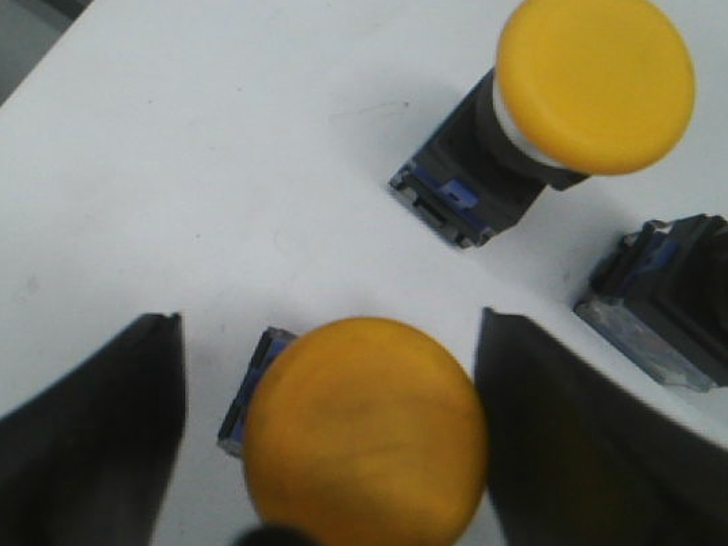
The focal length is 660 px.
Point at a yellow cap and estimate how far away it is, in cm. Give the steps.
Location: (594, 79)
Edge pixels: (496, 77), (693, 77)
Size in the image = 693 − 496 = 197 px
Real size ≈ 3.7 cm
Depth = focal length × real size / size in the image = 660 × 3.7 / 197 = 12.4 cm
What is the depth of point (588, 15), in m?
0.12
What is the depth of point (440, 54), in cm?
19.9
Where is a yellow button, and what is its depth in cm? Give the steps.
Location: (366, 450)
Edge pixels: (245, 437), (485, 437)
Size in the image = 485 − 245 = 240 px
Real size ≈ 3.7 cm
Depth = focal length × real size / size in the image = 660 × 3.7 / 240 = 10.2 cm
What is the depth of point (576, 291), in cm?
18.9
